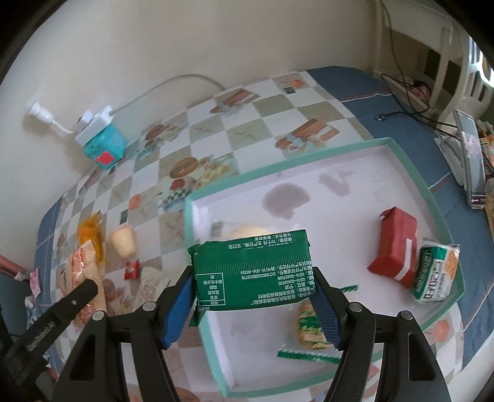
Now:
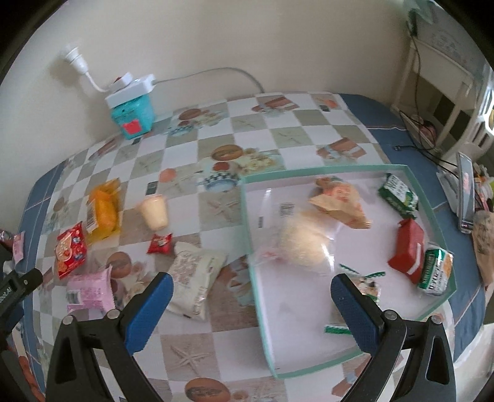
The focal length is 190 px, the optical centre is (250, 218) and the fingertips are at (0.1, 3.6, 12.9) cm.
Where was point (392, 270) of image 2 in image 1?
[375, 277]
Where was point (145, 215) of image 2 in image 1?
[115, 246]
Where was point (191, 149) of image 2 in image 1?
[154, 171]
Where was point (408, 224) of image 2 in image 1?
[391, 215]
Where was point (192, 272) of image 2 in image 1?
[153, 296]
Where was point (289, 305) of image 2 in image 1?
[241, 326]
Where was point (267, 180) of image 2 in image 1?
[217, 192]
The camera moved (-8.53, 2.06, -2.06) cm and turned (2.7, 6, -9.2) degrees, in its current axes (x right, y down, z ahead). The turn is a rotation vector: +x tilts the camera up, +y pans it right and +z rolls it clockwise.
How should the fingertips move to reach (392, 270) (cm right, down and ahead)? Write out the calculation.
Same point in image 1: (375, 277)
Lens distortion: too large to triangulate
Depth by eye ~ 19.1 cm
Right of the camera ~ 18.6 cm
Down from the camera ~ 6.8 cm
From the fingertips = (right, down, depth) - fingertips = (18.6, 6.8, 19.1) - (0.1, 3.6, 12.9) = (18.5, 3.2, 6.2) cm
Would closing now pinch that exact spot? no
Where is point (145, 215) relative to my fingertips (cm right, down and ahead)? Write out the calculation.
Same point in image 1: (115, 246)
Lens distortion: too large to triangulate
Depth by eye ~ 21.7 cm
Right of the camera ~ -13.4 cm
Down from the camera ~ -0.3 cm
From the fingertips = (right, down, depth) - fingertips = (-13.4, -0.3, 21.7) - (0.1, 3.6, 12.9) = (-13.5, -3.9, 8.8) cm
Would closing now pinch that exact spot? no
